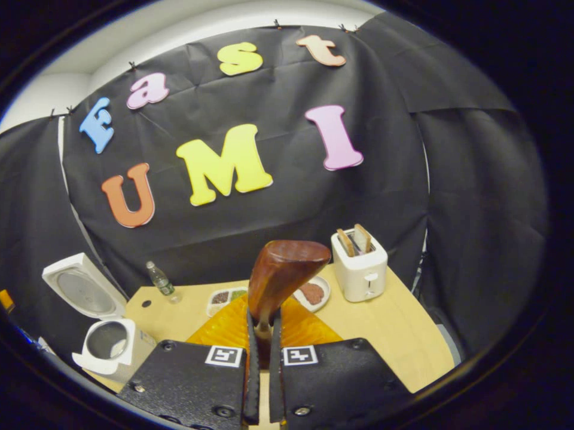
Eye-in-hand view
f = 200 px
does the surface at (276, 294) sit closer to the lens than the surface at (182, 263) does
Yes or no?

yes

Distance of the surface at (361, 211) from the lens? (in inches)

roughly 30.8 inches

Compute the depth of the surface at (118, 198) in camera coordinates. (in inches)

roughly 25.1 inches

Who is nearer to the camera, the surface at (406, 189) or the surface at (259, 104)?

the surface at (259, 104)

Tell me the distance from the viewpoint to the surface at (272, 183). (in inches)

roughly 28.7 inches

